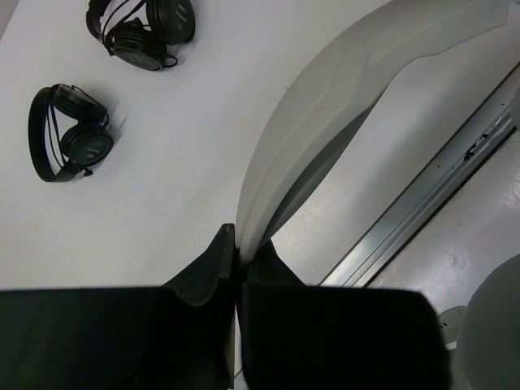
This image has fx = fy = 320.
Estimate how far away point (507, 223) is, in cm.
32.8
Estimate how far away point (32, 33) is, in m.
0.547
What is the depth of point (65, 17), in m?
0.523
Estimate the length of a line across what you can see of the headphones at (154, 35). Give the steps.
Actual span ≈ 14.4 cm
Edges: (93, 35), (193, 35)
Span in the image = 193 − 93 = 100 px
